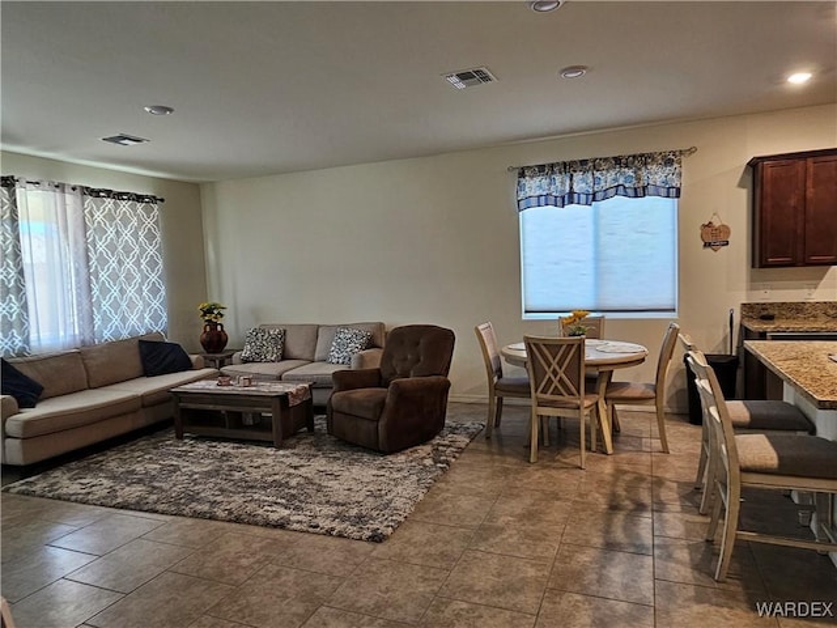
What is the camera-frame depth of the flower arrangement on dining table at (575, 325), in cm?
428.9
